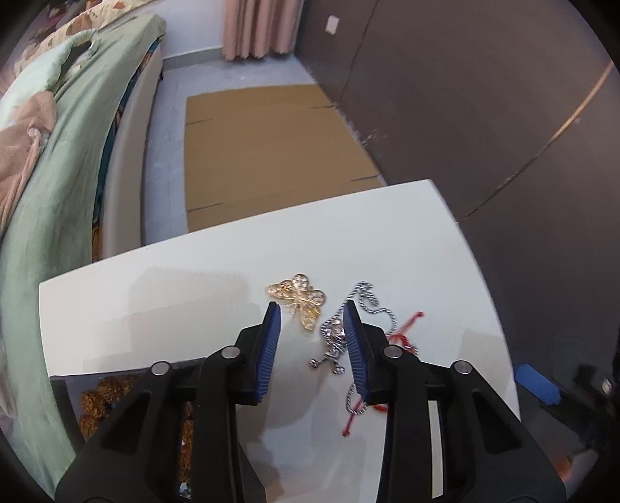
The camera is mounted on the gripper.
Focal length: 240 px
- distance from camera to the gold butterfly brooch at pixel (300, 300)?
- About 16.7 centimetres.
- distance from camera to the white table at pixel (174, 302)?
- About 15.0 centimetres.
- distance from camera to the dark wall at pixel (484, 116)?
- About 39.3 centimetres.
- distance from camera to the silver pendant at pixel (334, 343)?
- About 16.1 centimetres.
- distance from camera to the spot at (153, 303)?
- About 14.5 centimetres.
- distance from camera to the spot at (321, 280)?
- About 17.9 centimetres.
